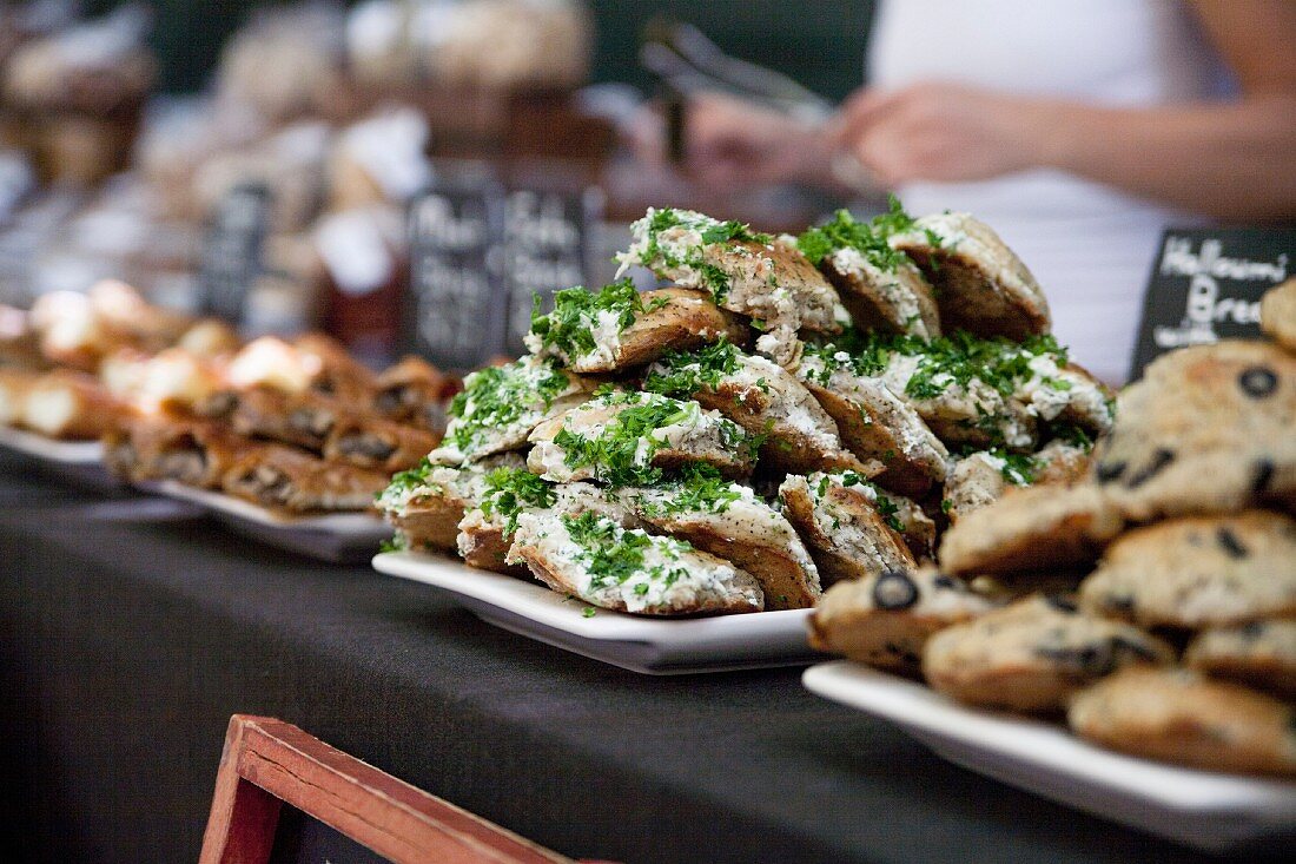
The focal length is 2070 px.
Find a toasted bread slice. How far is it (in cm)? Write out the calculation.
Pixel: (630, 567)
Edge pixels: (514, 539), (762, 601)
Size in the image = √((762 − 514)² + (601 − 539)²) = 256 px
True size ≈ 12.5 cm
Depth = focal length × true size ÷ size in the image = 2070 × 12.5 ÷ 256 = 101.1 cm
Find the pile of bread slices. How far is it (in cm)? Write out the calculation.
Pixel: (756, 415)
Edge pixels: (378, 503), (1058, 348)
Size in the image = √((1058 − 378)² + (503 − 348)²) = 697 px
True size ≈ 36.0 cm
Depth = focal length × true size ÷ size in the image = 2070 × 36.0 ÷ 697 = 106.9 cm
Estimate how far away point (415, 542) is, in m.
1.174
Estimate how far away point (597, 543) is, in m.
1.014
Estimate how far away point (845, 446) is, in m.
1.074
